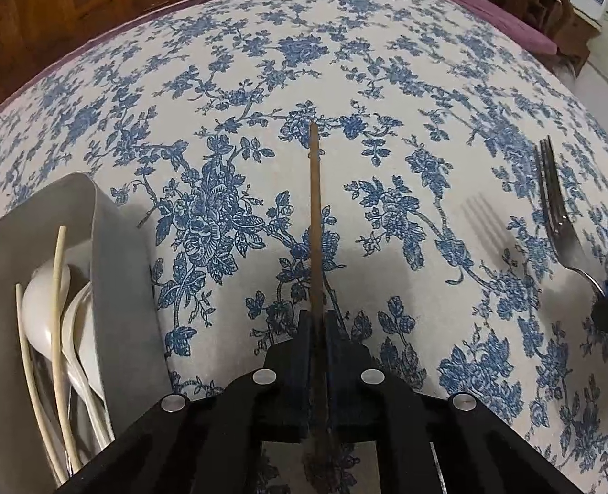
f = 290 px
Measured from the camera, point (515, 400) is 10.7 centimeters away.
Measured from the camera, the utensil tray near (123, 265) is 11.3 centimeters away.
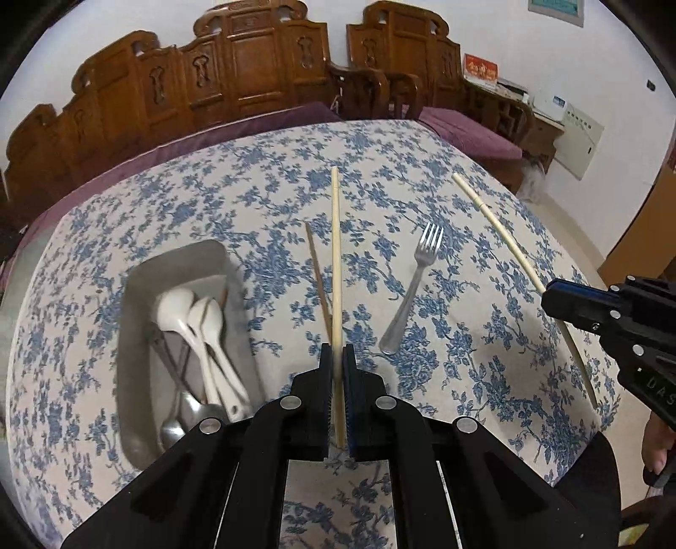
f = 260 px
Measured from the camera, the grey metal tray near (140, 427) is 15.2 centimeters away.
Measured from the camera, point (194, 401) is 19.2 centimeters away.
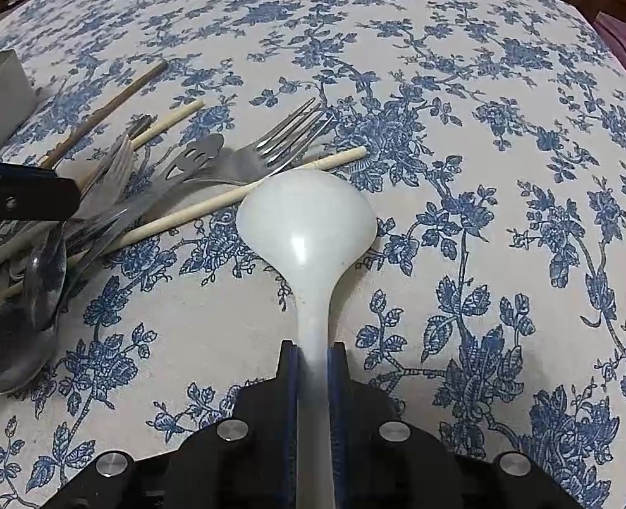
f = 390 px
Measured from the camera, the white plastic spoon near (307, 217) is 14.4 centimeters away.
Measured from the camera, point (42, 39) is 35.7 centimeters away.
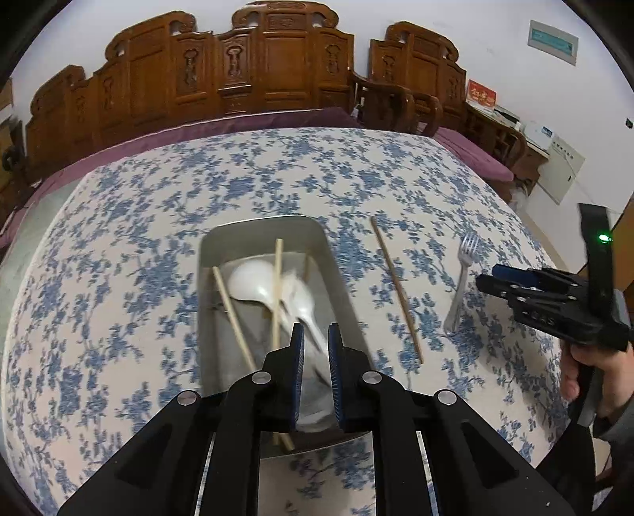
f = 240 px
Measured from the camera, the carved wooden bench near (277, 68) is 86.8 centimeters away.
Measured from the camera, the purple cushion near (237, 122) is 86.9 centimeters away.
